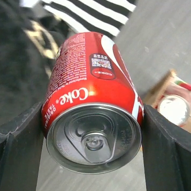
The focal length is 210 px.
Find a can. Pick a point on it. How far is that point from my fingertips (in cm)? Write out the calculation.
Where the fingertips would meet: pixel (91, 107), depth ~ 14.9 cm
Can: pixel (92, 91), depth ~ 11.2 cm
Ahead = object depth - fingertip depth = 11.2 - 14.9 = -3.7 cm
Right of the fingertips ~ 0.1 cm
Down from the fingertips ~ -1.3 cm
Total distance = sqrt(ahead**2 + right**2 + down**2) = sqrt((-3.7)**2 + 0.1**2 + (-1.3)**2) = 3.9 cm
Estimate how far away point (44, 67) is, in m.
0.390
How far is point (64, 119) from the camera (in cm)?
11.3
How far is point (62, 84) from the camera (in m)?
0.121
